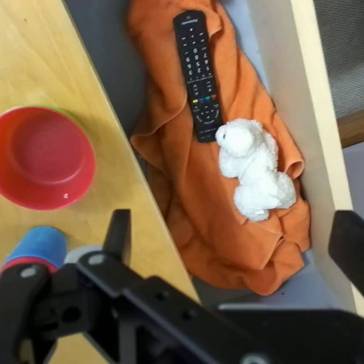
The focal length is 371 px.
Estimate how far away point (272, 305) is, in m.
0.84
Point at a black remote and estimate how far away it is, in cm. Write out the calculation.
Position in the image: (198, 76)
Edges: (183, 78), (214, 73)
Apparent size = √((214 - 183)² + (78 - 73)²) = 31 px
True size ≈ 5.1 cm
Distance from the camera = focal length × true size / apparent size = 371 × 5.1 / 31 = 61.0 cm
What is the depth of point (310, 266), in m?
0.85
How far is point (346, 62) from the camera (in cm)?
120.4
